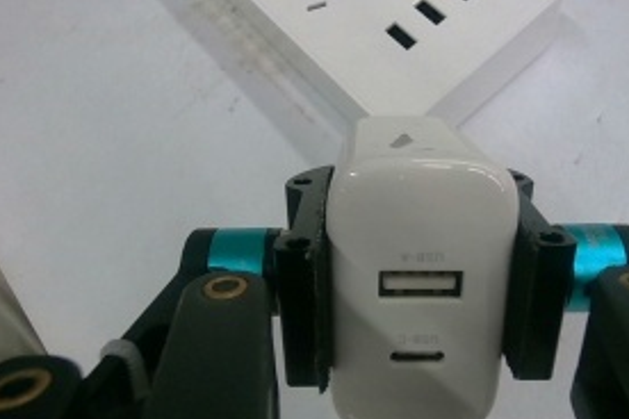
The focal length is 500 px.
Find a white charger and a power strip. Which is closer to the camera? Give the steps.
White charger: at (422, 199), depth ≈ 8.6 cm
Power strip: at (406, 35), depth ≈ 17.7 cm
Compare the depths: 8.6 < 17.7
Closer to the camera: white charger
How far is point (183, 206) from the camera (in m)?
0.207
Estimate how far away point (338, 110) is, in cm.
20.1
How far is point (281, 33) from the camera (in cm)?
19.0
